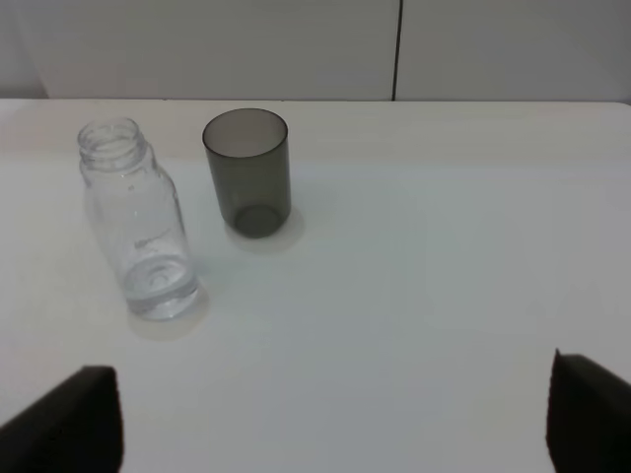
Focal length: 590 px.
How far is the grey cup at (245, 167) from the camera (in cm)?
51.2
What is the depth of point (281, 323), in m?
0.465
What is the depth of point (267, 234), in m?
0.536
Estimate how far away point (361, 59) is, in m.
0.674
